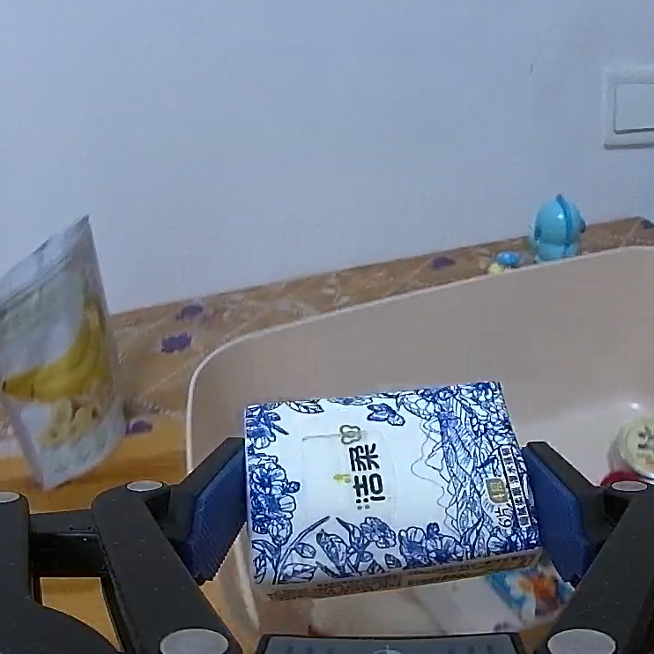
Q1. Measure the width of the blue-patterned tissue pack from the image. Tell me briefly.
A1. That'd be about 6cm.

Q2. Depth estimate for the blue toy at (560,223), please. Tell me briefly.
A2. Roughly 59cm.

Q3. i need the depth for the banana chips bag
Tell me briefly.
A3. The depth is 37cm.

